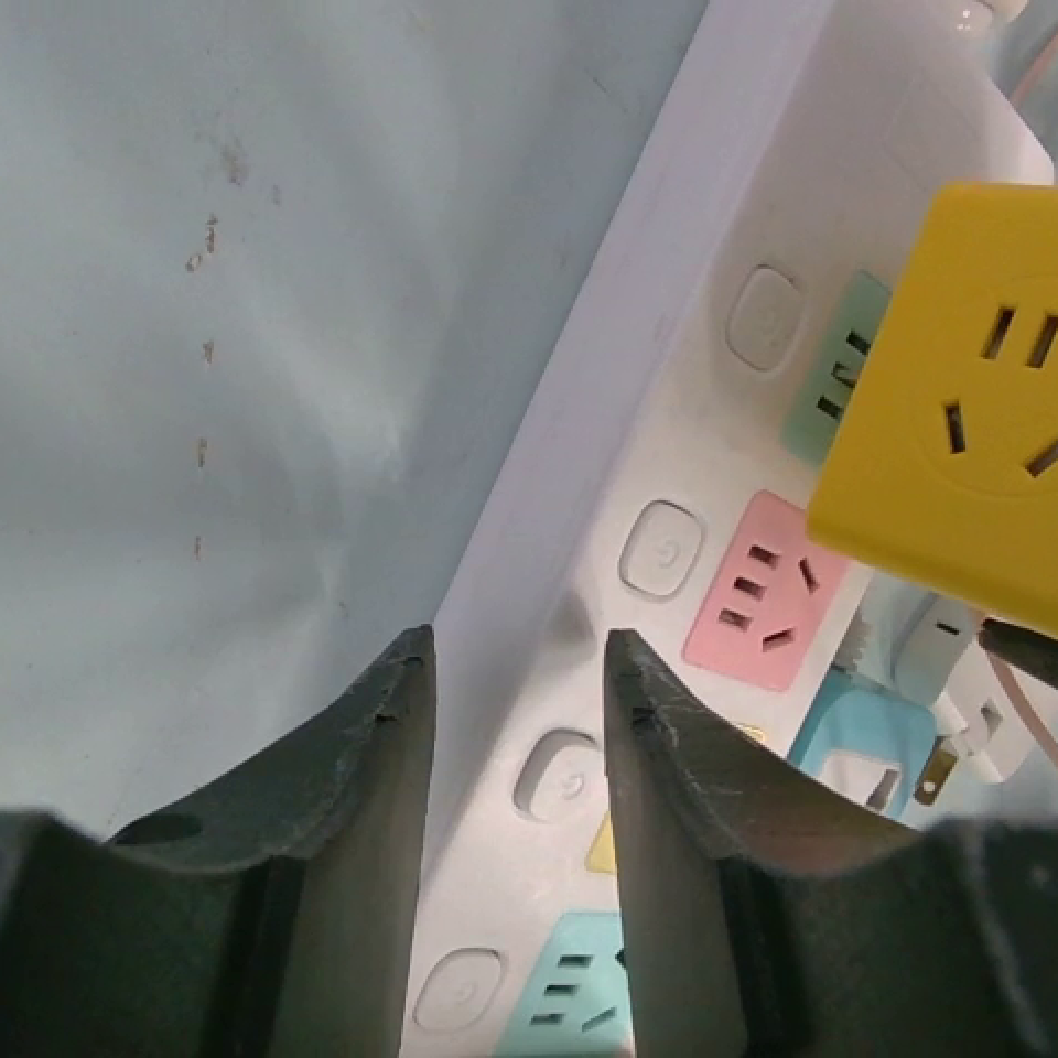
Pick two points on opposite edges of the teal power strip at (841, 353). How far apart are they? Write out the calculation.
True size ≈ 3.4 cm
Edge pixels: (798, 456), (874, 278)
Apparent size = √((874 − 798)² + (456 − 278)²) = 194 px
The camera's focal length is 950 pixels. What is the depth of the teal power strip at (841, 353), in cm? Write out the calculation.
Distance = focal length × true size ÷ apparent size = 950 × 3.4 ÷ 194 = 16.6 cm
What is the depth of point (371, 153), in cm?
14.3
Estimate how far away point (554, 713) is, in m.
0.15
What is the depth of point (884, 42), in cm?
15.0
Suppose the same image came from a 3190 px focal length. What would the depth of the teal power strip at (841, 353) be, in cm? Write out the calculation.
Distance = focal length × true size ÷ apparent size = 3190 × 3.4 ÷ 194 = 55.9 cm
